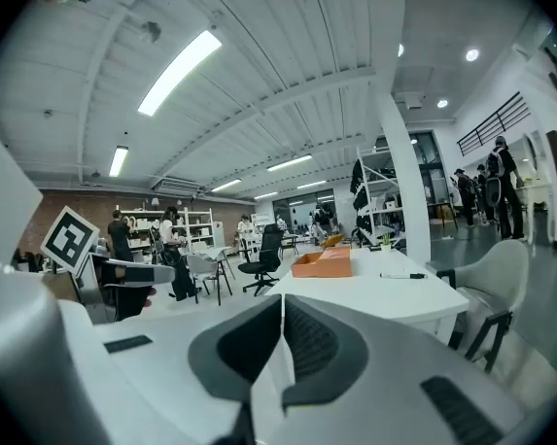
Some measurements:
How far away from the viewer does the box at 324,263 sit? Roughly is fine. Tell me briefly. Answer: Relative to the camera, the box at 324,263 sits at a depth of 0.6 m.
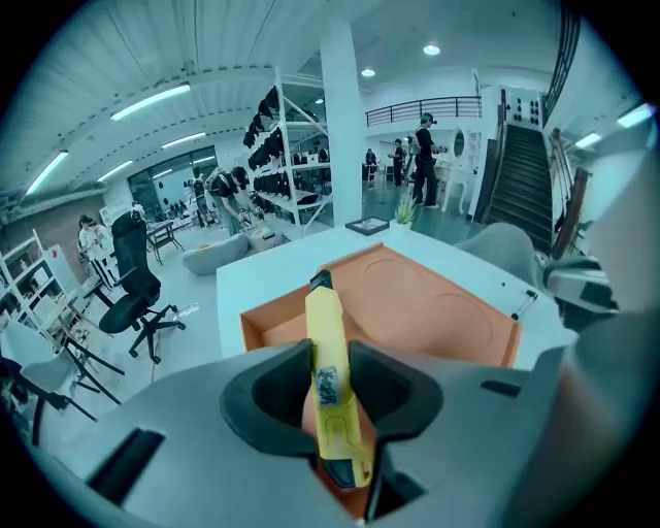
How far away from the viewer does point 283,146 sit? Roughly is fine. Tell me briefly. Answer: Relative to the camera, point 283,146 sits at a depth of 1.3 m.
